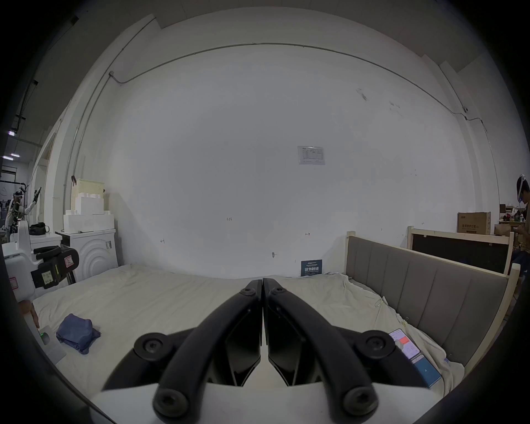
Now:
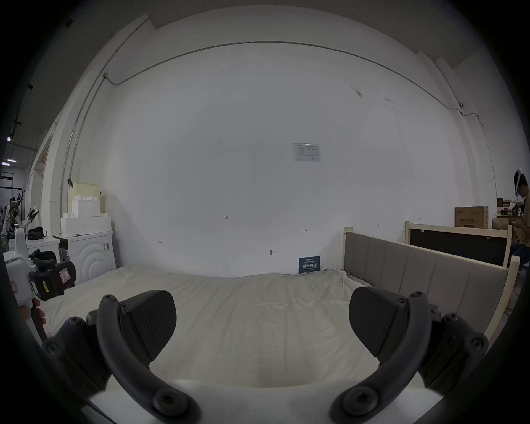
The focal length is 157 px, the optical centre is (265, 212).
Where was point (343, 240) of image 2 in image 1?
[346, 244]
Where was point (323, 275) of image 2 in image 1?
[325, 279]
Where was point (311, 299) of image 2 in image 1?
[312, 303]
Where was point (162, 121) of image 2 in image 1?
[167, 121]
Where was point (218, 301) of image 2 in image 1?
[220, 302]
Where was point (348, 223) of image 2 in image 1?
[351, 227]
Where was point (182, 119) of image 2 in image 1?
[187, 120]
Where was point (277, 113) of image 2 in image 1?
[282, 116]
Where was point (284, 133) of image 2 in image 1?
[289, 136]
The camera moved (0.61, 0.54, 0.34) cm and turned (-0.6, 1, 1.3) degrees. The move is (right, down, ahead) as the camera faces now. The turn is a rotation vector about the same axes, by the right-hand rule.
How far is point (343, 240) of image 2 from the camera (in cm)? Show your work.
Match in image 1: (346, 244)
Lens distortion: too large to triangulate
Estimated depth ≈ 114.9 cm
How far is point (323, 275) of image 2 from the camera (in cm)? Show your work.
Match in image 1: (325, 279)
Lens distortion: too large to triangulate
Estimated depth ≈ 103.3 cm
